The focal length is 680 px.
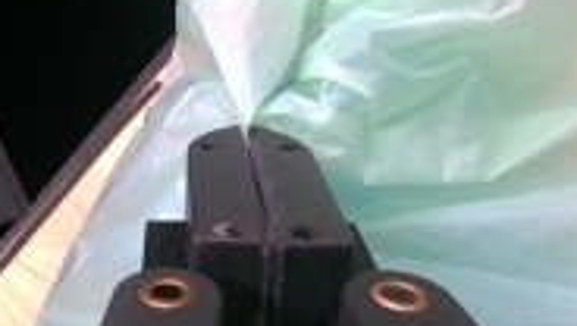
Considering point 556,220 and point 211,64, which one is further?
point 211,64

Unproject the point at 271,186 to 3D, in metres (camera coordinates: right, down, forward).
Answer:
(-0.003, 0.003, 0.091)

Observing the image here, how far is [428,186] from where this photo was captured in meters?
0.13

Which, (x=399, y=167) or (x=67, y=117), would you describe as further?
(x=67, y=117)

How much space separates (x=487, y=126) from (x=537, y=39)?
19 millimetres

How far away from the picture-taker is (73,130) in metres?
1.10

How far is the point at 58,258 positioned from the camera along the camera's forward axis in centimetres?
39.3

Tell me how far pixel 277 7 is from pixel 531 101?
0.179 ft

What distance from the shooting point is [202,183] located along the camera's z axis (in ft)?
0.30

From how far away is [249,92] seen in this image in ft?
0.45

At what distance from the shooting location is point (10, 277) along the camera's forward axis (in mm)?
400

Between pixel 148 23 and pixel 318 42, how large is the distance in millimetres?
1056

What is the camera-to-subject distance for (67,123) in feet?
3.58

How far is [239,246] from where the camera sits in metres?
0.08

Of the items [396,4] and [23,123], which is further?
[23,123]

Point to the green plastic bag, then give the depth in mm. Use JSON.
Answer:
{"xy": [515, 51], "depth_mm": 134}

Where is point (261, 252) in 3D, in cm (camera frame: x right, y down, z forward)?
(-0.3, 1.0, 8.0)

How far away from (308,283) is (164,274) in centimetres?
1.7
